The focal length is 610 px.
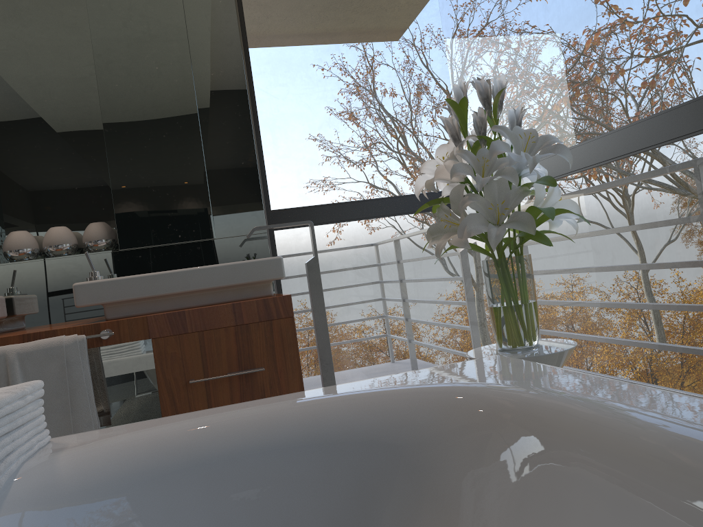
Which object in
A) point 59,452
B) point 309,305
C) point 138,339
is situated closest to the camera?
point 59,452

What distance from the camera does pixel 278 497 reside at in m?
1.18

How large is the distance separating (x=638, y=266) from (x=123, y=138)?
14.2 ft

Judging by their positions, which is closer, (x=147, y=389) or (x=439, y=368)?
(x=439, y=368)

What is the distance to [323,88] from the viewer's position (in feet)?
17.9

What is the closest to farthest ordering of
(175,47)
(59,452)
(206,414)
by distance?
(59,452) < (206,414) < (175,47)

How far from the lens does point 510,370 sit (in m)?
1.30

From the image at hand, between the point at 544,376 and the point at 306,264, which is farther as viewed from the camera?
the point at 306,264

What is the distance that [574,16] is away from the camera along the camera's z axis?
13.0 ft

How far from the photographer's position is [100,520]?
1.06 m

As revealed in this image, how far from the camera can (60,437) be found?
4.18ft

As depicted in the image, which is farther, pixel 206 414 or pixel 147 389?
pixel 147 389

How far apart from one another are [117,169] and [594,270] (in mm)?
4696

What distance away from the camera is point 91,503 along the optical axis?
1071 millimetres

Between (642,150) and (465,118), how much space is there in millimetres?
529

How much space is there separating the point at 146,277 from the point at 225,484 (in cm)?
120

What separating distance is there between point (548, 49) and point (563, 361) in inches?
128

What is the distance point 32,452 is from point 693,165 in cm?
510

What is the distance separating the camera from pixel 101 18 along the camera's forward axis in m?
2.57

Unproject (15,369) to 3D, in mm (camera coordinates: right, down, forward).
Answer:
(-1069, 357, 1936)

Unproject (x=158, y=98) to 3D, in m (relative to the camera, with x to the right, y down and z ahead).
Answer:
(-0.83, -0.68, 2.61)

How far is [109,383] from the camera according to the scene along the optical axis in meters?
2.14

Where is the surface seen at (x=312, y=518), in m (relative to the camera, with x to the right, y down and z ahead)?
(-0.07, 0.50, 1.17)
